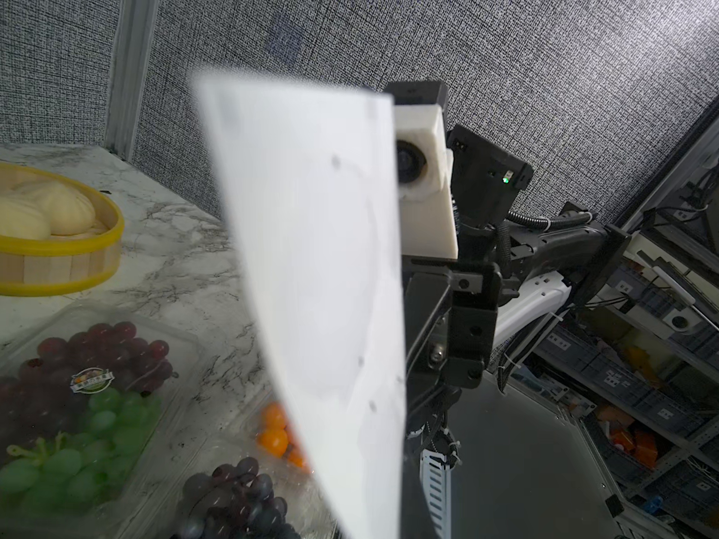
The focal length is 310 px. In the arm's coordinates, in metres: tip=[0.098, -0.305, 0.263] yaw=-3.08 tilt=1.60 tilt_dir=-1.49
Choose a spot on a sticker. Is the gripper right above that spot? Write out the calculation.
Sticker: at (90, 382)
Where the gripper would land: below the image
Error right in the image: about -0.161 m
Error up in the image: about 0.121 m
Image right, in the arm's axes = (cos(yaw), sin(yaw)) = (cos(-3.08), sin(-3.08)) = (-0.998, -0.062)
Image up, in the arm's axes = (-sin(yaw), cos(yaw)) = (0.062, -0.998)
Move = error right * image right + error up * image up = -0.161 * (-0.998, -0.062) + 0.121 * (0.062, -0.998) = (0.168, -0.111) m
Goal = tip + move = (0.098, -0.305) + (0.168, -0.111) = (0.266, -0.416) m
Length of the move = sqrt(0.168^2 + (-0.111)^2) = 0.201 m
Lined up (within 0.02 m)? 0.201 >= 0.02, so no
